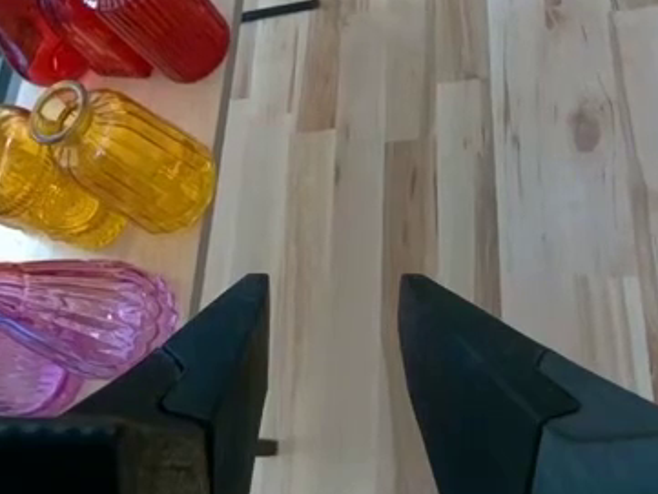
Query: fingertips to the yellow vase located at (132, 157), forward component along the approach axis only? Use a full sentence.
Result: The approach-axis offset between the TCP and the yellow vase located at (132, 157) is 8.0 inches.
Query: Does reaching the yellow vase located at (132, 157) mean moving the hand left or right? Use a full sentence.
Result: The yellow vase located at (132, 157) is positioned to the gripper's left.
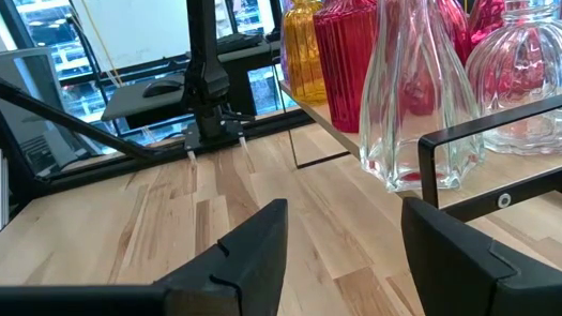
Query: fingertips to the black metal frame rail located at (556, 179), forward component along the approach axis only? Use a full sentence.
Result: The approach-axis offset between the TCP and the black metal frame rail located at (556, 179) is 2.2 inches.
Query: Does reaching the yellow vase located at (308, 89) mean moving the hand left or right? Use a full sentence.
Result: The yellow vase located at (308, 89) is positioned to the gripper's left.
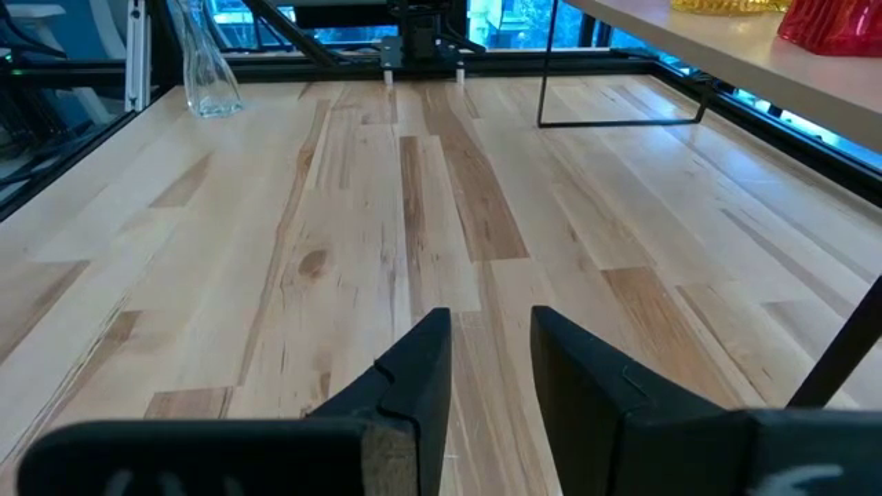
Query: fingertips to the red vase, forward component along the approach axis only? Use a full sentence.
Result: The approach-axis offset between the TCP and the red vase is 5.4 inches.
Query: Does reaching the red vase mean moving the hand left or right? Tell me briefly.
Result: The red vase is positioned to the gripper's right.
